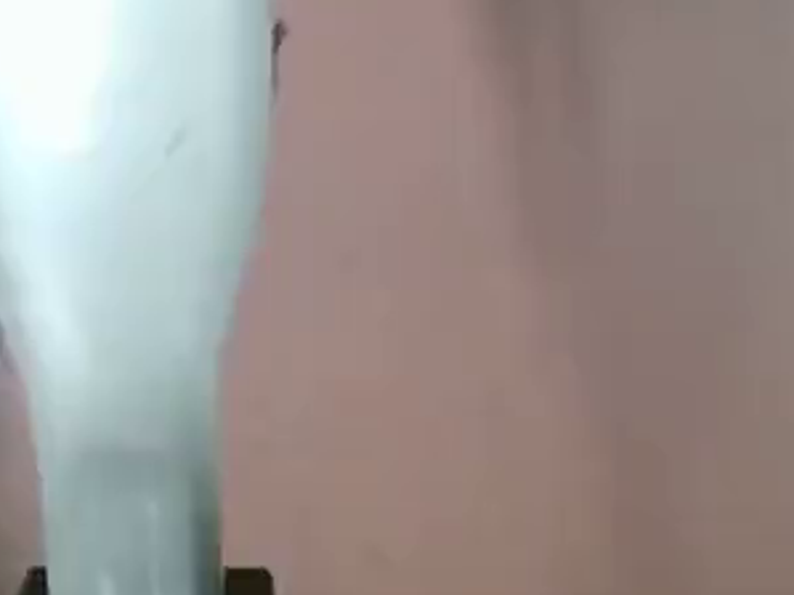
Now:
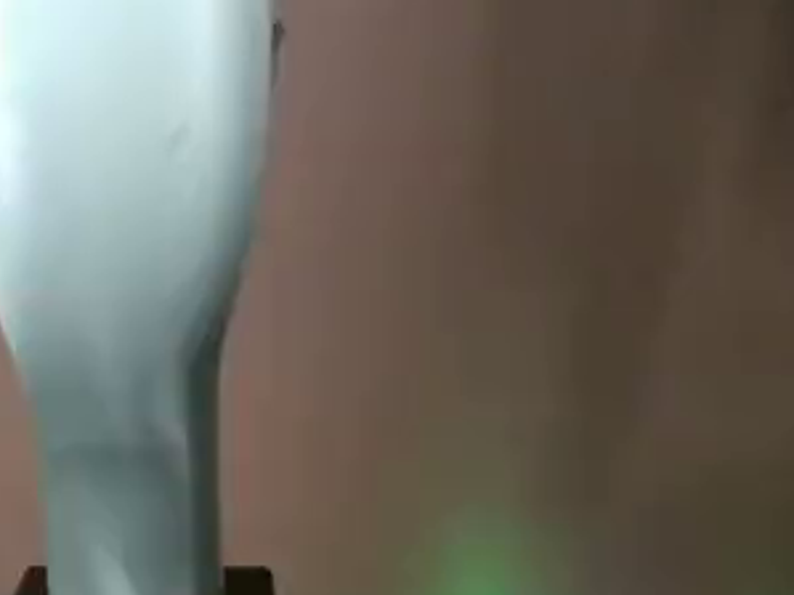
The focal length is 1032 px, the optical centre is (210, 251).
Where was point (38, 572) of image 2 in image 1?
on the gripper
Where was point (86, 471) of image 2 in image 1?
moved
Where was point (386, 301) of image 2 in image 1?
out of view
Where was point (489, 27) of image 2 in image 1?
out of view
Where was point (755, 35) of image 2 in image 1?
out of view
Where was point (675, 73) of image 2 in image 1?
out of view
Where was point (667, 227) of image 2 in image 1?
out of view
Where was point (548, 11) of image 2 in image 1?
out of view
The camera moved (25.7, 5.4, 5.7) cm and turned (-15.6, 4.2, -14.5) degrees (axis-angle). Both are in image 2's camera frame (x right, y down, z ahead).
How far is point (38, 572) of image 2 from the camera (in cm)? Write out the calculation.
In image 1: it moves with the camera, so can't triangulate
Depth by eye ≈ 15.1 cm
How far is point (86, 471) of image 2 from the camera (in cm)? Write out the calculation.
In image 1: it moved, so can't triangulate
Depth by eye ≈ 12.3 cm
